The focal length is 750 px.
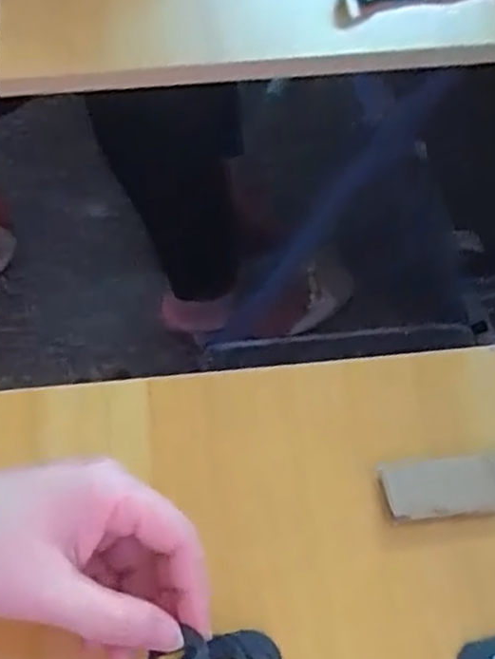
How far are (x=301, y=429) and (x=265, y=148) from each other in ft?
2.362

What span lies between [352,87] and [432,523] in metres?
0.735

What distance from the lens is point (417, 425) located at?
14.31 inches

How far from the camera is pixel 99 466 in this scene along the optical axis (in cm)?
26.9

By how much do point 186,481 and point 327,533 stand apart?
7.0 centimetres

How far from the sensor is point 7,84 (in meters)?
0.450

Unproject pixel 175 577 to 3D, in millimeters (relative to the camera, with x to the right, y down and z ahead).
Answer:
(-27, 94, 271)

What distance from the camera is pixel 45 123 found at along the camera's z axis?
1027 mm

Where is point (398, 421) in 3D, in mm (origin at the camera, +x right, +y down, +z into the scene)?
(73, 46, 364)

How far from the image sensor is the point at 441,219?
3.627ft

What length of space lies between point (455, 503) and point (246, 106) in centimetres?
74.9

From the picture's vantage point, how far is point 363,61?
0.488 m

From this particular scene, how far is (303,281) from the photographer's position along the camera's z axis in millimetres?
1081

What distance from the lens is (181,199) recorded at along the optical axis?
1065 mm

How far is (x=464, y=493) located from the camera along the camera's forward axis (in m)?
0.341

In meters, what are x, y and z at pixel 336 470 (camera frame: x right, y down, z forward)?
(0.043, 0.068, 0.351)

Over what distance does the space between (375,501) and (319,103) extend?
73.2 centimetres
